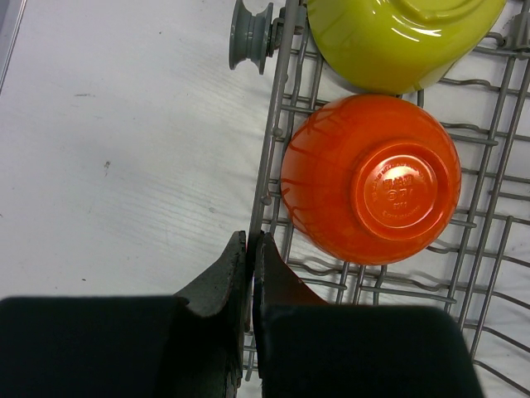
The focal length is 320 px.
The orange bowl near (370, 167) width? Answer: 3.7 inches.
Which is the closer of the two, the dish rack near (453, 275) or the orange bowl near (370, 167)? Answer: The orange bowl.
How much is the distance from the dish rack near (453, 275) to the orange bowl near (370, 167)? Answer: 5.5 inches.
